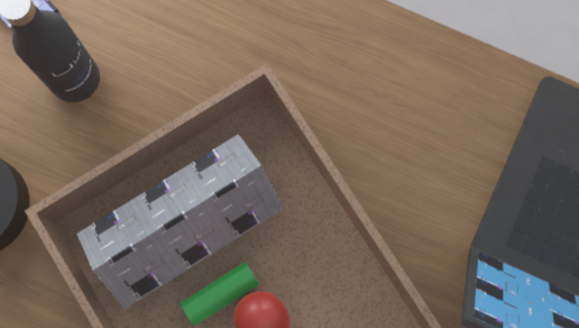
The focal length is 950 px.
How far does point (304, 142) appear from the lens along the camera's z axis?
1048 mm

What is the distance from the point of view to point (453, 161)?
1081mm

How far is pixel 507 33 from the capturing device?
190.7 centimetres

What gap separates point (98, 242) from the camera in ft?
3.251

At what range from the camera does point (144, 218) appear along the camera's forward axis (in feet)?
3.252

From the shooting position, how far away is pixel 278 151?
1084 millimetres

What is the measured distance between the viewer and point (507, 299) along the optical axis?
3.079 feet

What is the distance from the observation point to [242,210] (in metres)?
1.009

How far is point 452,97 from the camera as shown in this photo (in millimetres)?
1097
